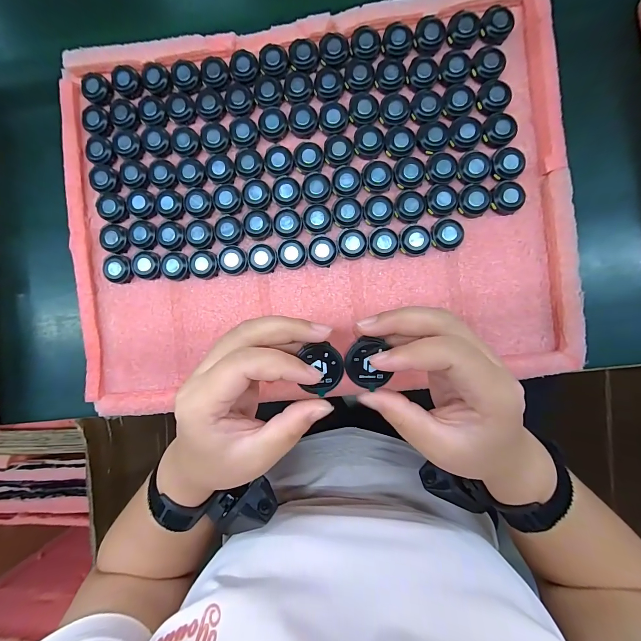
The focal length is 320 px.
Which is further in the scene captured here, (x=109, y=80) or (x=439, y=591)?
(x=109, y=80)

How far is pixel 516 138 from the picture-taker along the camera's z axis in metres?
0.309

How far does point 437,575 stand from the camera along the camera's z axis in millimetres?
220

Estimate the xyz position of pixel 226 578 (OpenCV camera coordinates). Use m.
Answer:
(-0.065, 0.175, 0.222)

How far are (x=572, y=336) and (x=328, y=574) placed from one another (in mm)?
289

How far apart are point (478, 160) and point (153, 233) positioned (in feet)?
1.078

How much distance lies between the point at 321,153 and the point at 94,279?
272 millimetres

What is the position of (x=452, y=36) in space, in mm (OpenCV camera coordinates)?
(128, -278, 298)

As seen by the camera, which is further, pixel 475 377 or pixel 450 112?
pixel 450 112

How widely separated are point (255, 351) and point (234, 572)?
0.560ft

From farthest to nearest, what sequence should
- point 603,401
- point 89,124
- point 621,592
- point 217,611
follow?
point 603,401
point 89,124
point 621,592
point 217,611

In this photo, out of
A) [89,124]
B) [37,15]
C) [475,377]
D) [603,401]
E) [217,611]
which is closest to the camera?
[475,377]

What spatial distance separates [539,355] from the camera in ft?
1.000

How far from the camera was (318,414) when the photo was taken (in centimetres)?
17.8

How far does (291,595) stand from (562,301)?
1.070 ft

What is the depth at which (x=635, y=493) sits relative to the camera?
20.62 inches

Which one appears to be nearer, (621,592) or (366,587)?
(366,587)

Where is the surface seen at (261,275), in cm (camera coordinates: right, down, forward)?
(-6.1, -4.8, 32.4)

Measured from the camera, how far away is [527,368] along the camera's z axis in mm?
305

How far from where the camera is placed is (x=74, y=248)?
320 mm

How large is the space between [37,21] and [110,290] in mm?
383

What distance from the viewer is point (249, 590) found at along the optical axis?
0.699 ft

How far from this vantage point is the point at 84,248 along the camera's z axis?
32.4cm
